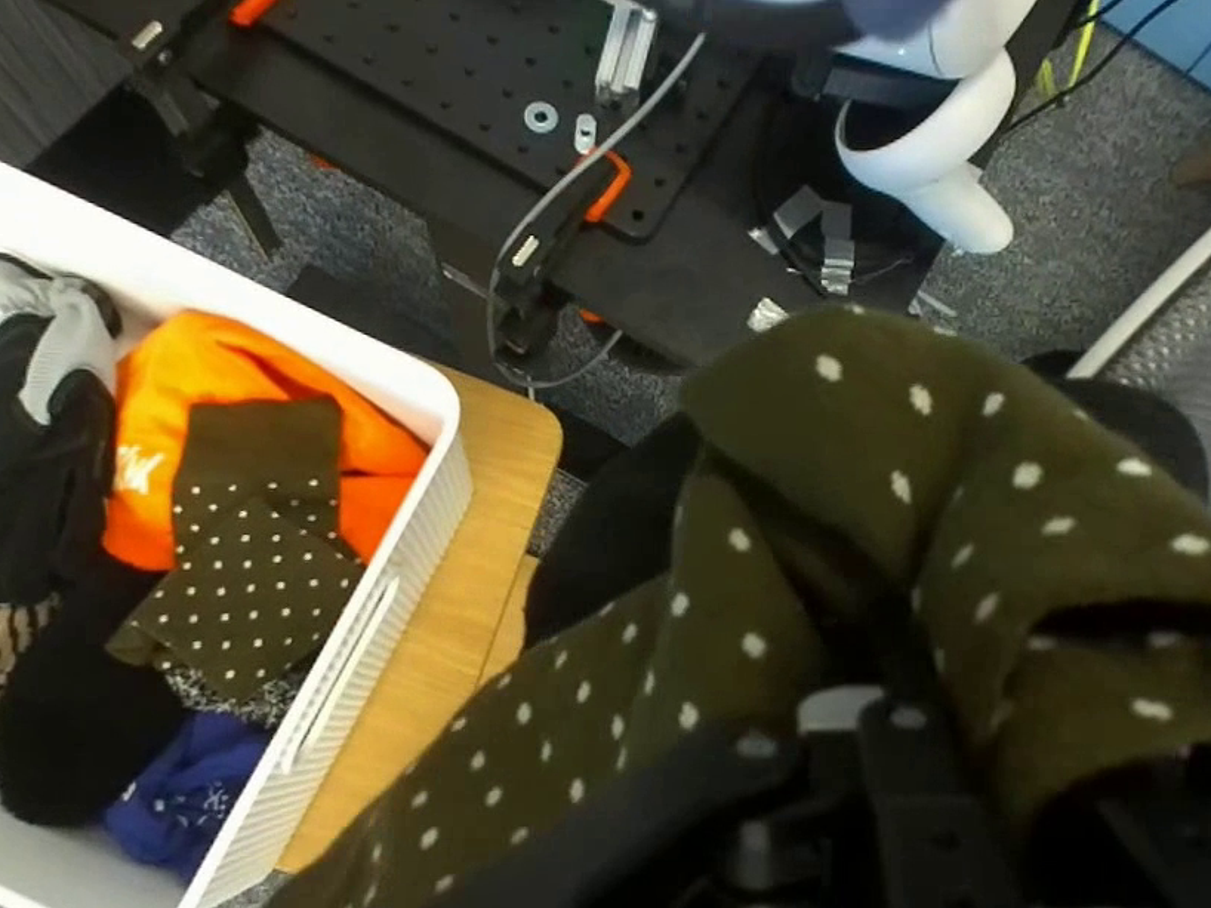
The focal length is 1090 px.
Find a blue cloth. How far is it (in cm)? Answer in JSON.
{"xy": [169, 812], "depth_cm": 56.2}
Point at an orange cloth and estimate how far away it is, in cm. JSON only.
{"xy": [202, 360], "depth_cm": 60.8}
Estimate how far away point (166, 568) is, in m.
0.590
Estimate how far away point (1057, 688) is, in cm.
12.1
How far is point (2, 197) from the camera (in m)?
0.559
